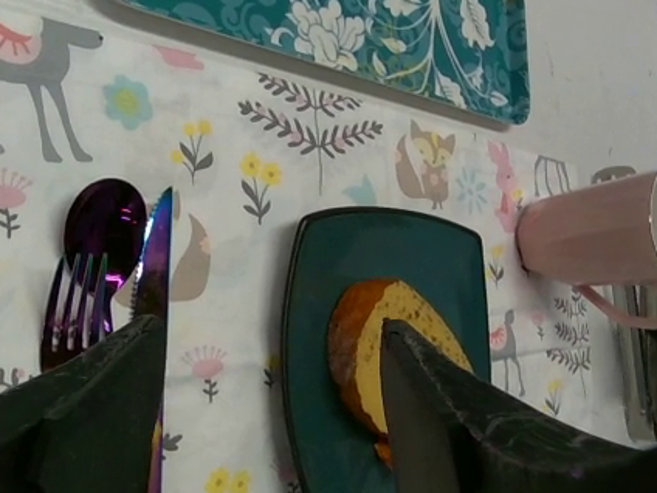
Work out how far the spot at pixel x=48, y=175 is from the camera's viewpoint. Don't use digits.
Eleven inches.

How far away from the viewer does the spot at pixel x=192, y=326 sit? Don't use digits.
Twelve inches.

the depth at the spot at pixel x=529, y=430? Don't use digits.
Three inches.

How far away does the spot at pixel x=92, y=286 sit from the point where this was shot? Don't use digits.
Ten inches.

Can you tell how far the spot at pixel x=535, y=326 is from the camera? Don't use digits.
Twenty-one inches.

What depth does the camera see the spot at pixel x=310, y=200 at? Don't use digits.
Fifteen inches.

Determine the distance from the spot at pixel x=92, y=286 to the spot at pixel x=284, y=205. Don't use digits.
Five inches.

